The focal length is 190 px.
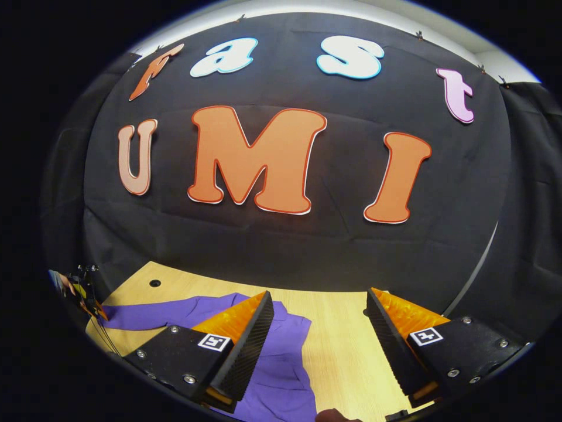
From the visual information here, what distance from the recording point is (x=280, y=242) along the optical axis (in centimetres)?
56.5

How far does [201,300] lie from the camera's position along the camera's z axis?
1.811 ft

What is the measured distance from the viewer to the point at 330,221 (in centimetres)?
51.5

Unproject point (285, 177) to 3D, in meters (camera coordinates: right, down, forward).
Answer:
(0.011, -0.095, 0.462)

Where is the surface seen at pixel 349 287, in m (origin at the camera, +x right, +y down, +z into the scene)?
(0.267, 0.352, 0.665)

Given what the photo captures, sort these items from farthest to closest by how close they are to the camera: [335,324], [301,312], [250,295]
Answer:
1. [250,295]
2. [301,312]
3. [335,324]

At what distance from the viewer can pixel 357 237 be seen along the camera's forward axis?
0.534 meters

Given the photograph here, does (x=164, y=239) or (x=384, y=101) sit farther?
(x=164, y=239)

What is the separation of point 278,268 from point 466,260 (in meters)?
0.810

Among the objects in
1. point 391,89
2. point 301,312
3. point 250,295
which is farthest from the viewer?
point 250,295

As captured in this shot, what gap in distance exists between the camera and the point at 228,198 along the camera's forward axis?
1.657 feet

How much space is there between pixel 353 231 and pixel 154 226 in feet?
2.277

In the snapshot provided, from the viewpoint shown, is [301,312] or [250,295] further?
[250,295]

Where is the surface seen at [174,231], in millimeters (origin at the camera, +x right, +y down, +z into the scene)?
(-379, 77, 586)

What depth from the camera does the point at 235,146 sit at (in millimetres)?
437

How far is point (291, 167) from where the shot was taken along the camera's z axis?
45.1cm

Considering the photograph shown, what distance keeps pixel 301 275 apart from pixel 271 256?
14.4cm

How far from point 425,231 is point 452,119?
45.7 centimetres

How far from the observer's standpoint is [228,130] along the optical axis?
0.423 m

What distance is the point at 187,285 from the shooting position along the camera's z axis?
2.063 feet

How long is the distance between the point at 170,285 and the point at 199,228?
32.6 centimetres

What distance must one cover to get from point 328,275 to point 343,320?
0.656 feet

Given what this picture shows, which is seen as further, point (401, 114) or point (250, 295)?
point (250, 295)
